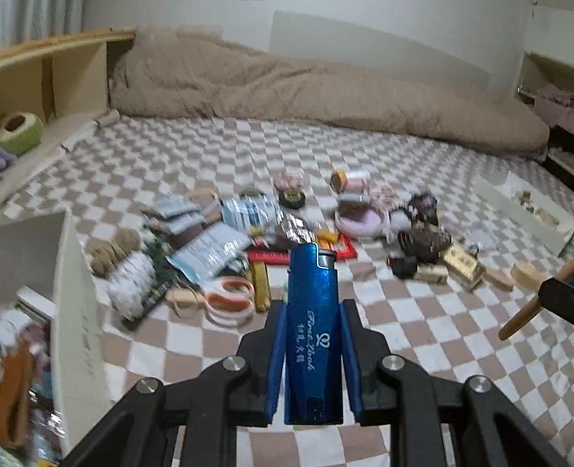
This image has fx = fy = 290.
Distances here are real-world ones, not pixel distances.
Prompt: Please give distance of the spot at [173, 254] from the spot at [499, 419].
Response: 382 millimeters

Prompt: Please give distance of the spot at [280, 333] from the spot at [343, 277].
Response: 295 millimeters

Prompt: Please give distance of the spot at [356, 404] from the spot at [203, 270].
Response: 304 millimeters

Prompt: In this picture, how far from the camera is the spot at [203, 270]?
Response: 343 millimeters

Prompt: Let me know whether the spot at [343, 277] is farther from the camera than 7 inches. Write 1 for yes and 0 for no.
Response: 1

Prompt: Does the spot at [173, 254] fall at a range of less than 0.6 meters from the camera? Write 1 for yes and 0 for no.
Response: 1

